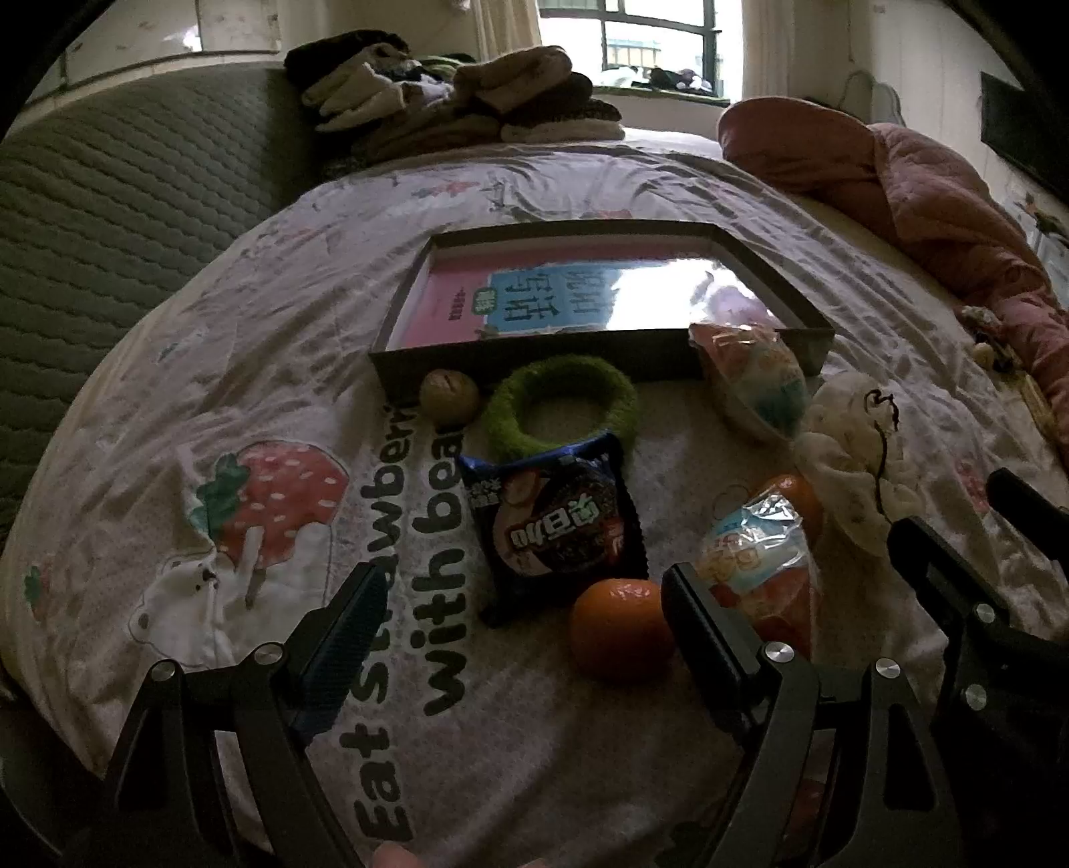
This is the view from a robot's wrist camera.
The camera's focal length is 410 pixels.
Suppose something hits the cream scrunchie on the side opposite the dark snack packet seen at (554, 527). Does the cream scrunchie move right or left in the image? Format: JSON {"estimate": "left"}
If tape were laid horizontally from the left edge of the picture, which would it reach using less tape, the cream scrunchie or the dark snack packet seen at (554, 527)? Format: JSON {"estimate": "the dark snack packet"}
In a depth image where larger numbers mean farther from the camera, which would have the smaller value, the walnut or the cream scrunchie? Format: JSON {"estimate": "the cream scrunchie"}
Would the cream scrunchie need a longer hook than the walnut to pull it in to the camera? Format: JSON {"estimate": "no"}
